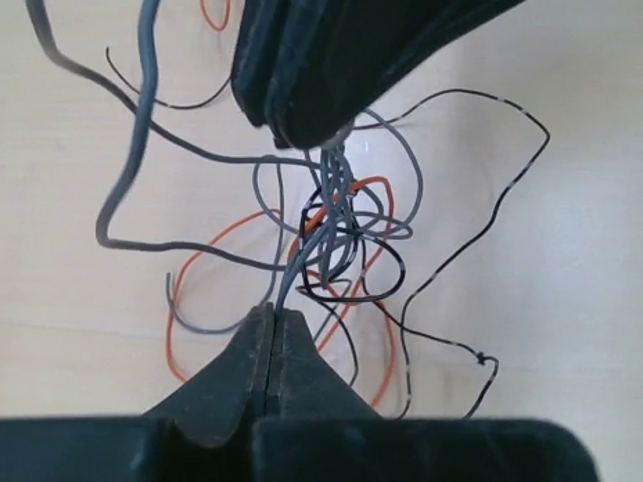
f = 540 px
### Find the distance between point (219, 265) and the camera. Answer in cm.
approx. 28.9 cm

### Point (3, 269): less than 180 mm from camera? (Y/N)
N

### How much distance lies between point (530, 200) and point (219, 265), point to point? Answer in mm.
approx. 163 mm

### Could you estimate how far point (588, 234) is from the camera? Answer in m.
approx. 0.266 m

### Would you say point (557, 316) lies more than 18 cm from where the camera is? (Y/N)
Y

